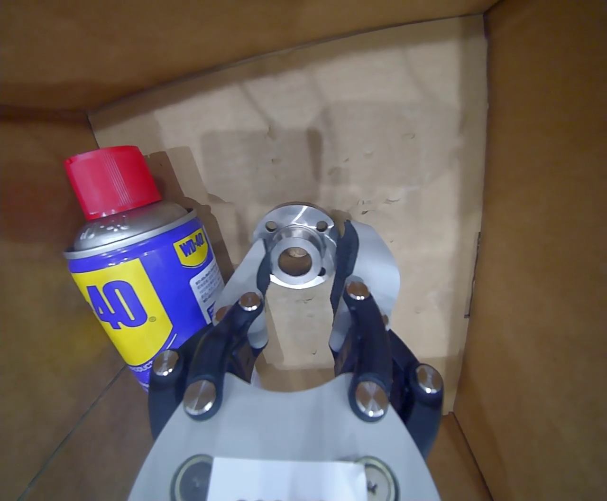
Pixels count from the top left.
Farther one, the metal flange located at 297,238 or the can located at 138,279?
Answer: The metal flange
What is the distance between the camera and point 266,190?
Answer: 13.1 cm
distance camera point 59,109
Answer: 10.6 cm
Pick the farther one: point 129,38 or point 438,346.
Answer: Point 438,346
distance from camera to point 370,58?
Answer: 10.0 cm
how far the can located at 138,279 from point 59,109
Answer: 10.3 cm
